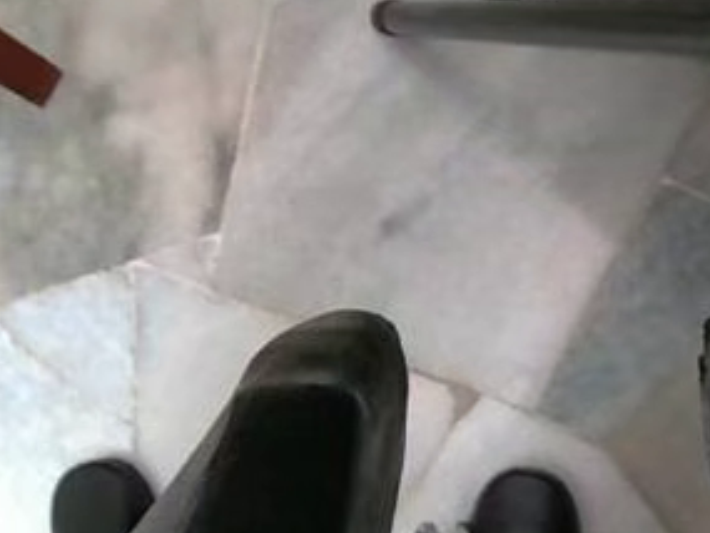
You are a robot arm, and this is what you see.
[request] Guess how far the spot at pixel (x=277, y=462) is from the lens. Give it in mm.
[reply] 69 millimetres
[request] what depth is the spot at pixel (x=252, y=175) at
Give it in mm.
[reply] 696 millimetres
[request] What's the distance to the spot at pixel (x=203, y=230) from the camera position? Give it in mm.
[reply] 699 millimetres
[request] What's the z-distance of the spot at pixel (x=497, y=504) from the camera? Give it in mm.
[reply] 625 millimetres
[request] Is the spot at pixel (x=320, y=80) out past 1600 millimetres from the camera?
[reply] no
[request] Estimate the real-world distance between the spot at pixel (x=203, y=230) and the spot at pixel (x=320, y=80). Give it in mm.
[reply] 128 millimetres
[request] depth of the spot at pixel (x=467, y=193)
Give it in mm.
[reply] 663 millimetres
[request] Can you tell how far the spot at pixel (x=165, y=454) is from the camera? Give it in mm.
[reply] 690 millimetres
